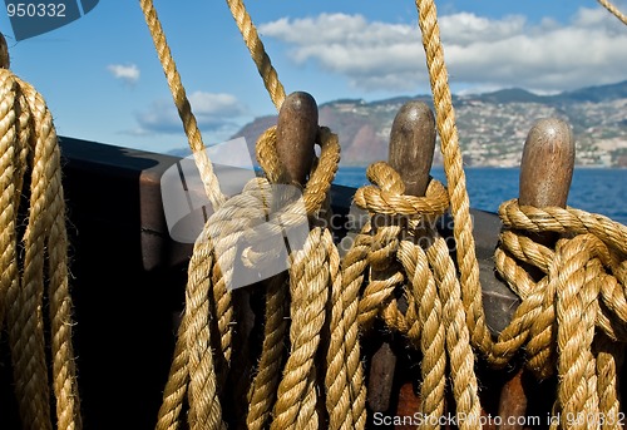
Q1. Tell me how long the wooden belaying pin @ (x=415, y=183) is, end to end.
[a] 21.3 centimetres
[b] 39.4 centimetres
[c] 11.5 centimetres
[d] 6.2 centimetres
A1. b

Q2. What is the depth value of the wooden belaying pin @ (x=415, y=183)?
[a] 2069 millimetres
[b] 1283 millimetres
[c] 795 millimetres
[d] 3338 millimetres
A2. b

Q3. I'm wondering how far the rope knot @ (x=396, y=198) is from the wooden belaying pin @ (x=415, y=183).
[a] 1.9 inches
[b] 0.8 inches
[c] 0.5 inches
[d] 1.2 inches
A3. a

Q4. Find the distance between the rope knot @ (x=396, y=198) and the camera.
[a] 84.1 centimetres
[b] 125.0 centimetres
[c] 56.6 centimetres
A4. b

